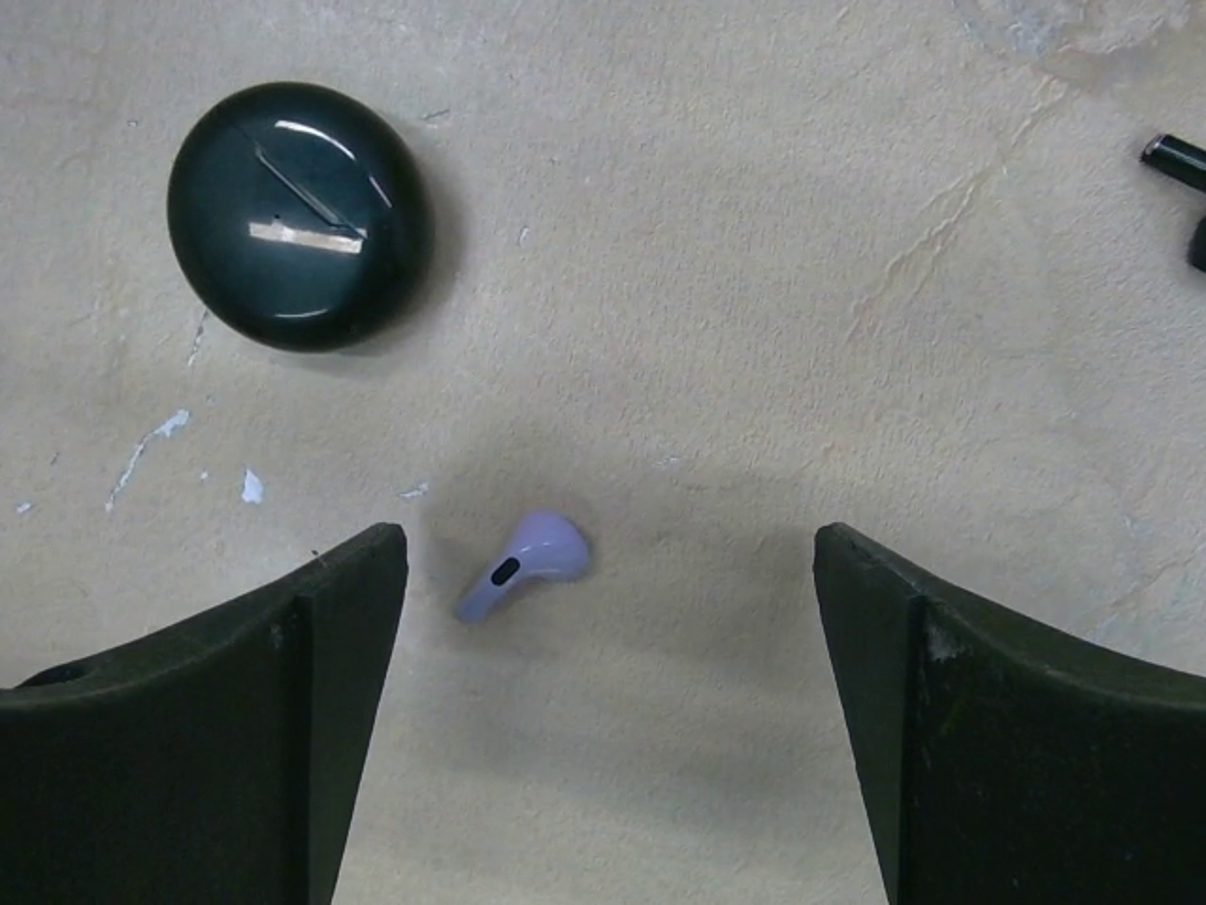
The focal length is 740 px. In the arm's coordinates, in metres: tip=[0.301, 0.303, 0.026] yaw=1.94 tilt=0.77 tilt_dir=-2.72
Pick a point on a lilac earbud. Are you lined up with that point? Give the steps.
Lilac earbud: pixel (547, 547)
Going straight down, the gripper lands at: (613, 528)
Gap right in the image ≈ -0.014 m
Gap up in the image ≈ -0.002 m
Image right, in the arm's axes = (cos(yaw), sin(yaw)) = (cos(1.94), sin(1.94)) = (-0.361, 0.933)
Image up, in the arm's axes = (-sin(yaw), cos(yaw)) = (-0.933, -0.361)
Move = gap right * image right + gap up * image up = -0.014 * (-0.361, 0.933) + (-0.002) * (-0.933, -0.361) = (0.007, -0.012) m
New position = tip + move = (0.301, 0.303) + (0.007, -0.012) = (0.308, 0.291) m
Length of the move = sqrt(0.007^2 + (-0.012)^2) = 0.014 m
Lined up (within 0.02 m)? 0.014 < 0.02, so yes
